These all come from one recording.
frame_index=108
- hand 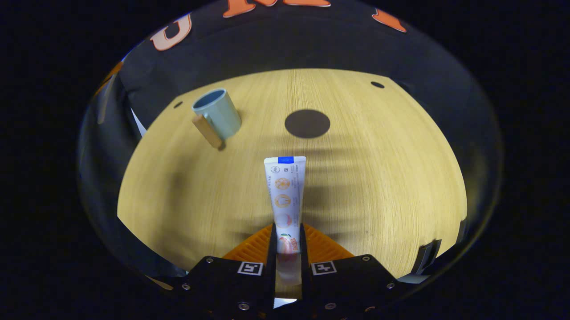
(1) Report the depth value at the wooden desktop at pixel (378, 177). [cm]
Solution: That's 18.6 cm.
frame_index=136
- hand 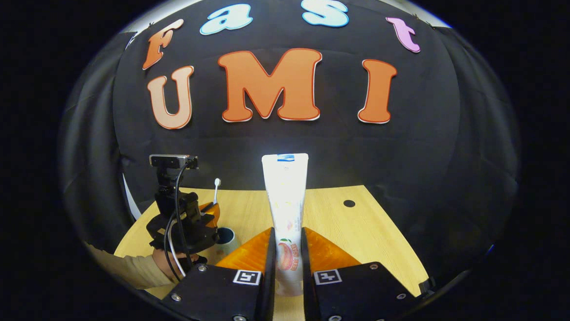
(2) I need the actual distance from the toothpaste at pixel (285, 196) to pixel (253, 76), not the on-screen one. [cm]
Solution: Somewhere around 53.5 cm.
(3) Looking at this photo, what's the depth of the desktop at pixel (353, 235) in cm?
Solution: Its depth is about 43.4 cm.
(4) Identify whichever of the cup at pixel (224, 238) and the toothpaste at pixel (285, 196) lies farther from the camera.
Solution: I'd go with the cup.
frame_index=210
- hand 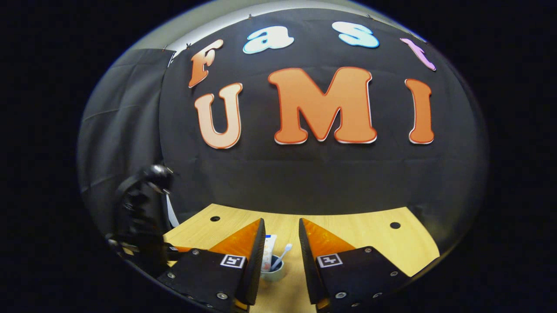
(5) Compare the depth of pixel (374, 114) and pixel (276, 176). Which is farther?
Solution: My answer is pixel (276, 176).
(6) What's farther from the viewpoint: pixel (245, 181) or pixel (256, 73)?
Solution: I'd go with pixel (245, 181).
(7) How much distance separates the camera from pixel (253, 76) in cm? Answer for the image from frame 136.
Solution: Somewhere near 47.9 cm.
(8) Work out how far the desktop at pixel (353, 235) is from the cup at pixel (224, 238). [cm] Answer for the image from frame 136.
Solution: Around 41.6 cm.
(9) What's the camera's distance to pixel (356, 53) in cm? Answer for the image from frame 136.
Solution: 41.5 cm from the camera.
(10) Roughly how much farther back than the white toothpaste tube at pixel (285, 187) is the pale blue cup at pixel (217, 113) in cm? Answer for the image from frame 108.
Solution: Around 10.3 cm deeper.
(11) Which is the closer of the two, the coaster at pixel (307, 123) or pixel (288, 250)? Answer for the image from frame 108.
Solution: Pixel (288, 250).
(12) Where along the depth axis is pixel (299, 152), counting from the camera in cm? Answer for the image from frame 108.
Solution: Maybe 22.8 cm.
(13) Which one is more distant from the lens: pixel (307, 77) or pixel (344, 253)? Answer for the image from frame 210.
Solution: Farther: pixel (307, 77)
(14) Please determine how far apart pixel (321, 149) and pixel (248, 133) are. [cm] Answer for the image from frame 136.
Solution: Somewhere around 30.4 cm.
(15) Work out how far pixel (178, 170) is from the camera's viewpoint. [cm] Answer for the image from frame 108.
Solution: Approximately 24.2 cm.
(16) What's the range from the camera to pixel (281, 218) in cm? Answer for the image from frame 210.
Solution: It's 58.1 cm away.
